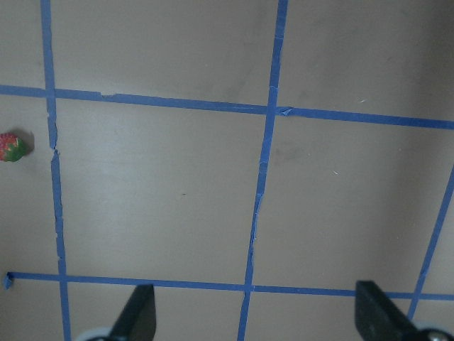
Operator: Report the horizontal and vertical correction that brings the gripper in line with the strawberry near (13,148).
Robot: left 244mm / up 62mm
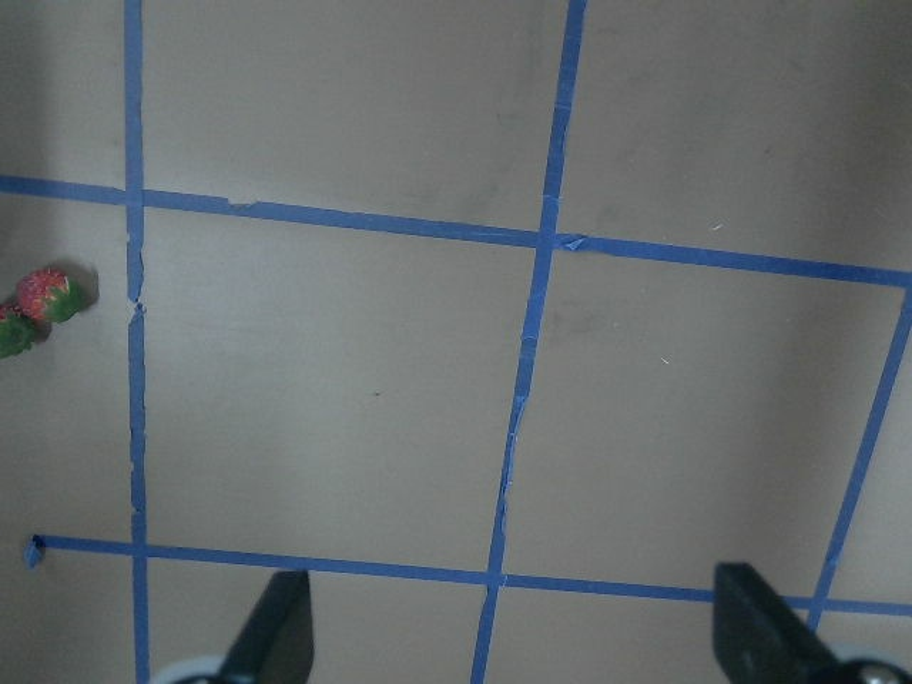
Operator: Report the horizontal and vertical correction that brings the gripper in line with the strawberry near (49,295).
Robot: left 246mm / up 63mm
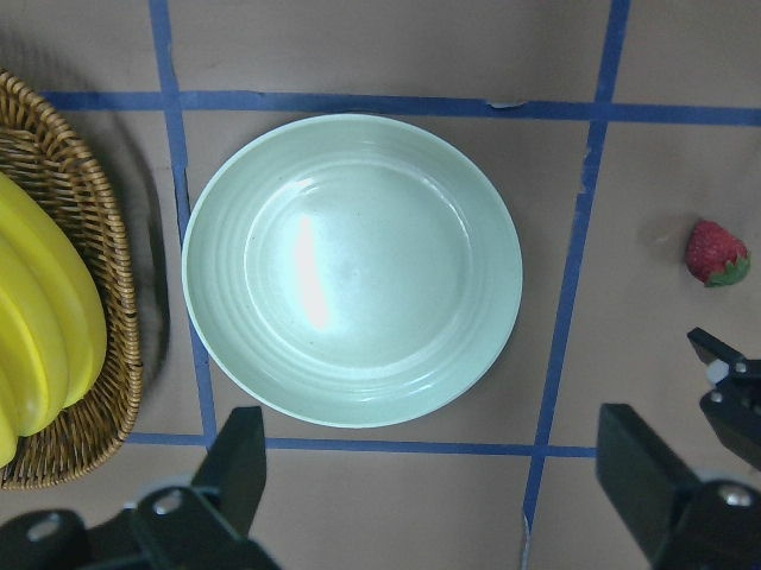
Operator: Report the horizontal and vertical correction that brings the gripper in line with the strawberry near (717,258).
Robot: right 170mm / up 20mm
